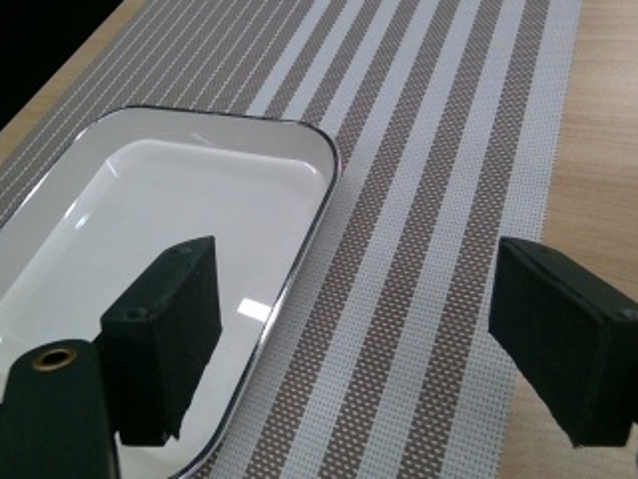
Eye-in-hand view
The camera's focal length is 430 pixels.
What depth would a depth sensor at the camera report for the point at (56, 200)?
Answer:
About 22.2 cm.
Estimate the distance between the camera and the point at (62, 44).
Answer:
About 35.1 cm.
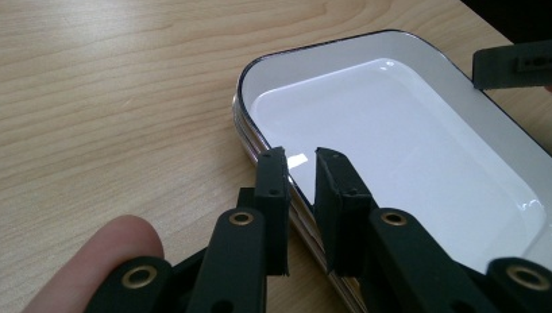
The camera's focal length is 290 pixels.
What depth would a depth sensor at the camera report for the point at (56, 34)?
Answer:
About 15.3 cm.
Estimate the distance between the camera and the point at (351, 300).
Answer:
About 9.1 cm.
